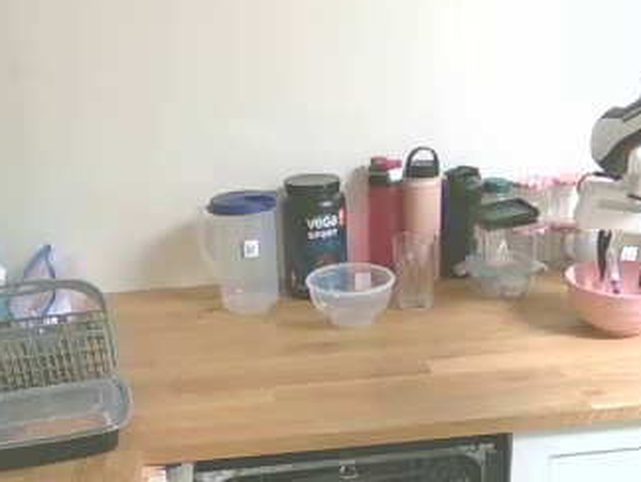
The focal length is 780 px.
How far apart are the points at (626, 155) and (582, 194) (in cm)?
19.1
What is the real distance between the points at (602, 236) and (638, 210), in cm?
7.0
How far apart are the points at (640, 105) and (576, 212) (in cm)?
27.8
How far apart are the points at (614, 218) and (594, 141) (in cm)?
19.3
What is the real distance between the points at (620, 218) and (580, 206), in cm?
6.7
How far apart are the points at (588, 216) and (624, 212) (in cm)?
5.6
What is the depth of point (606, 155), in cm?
113.3
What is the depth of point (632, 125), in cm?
107.3
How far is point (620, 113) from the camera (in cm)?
110.7
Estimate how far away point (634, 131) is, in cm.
106.9
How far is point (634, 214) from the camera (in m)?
1.288
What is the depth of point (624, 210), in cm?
129.0
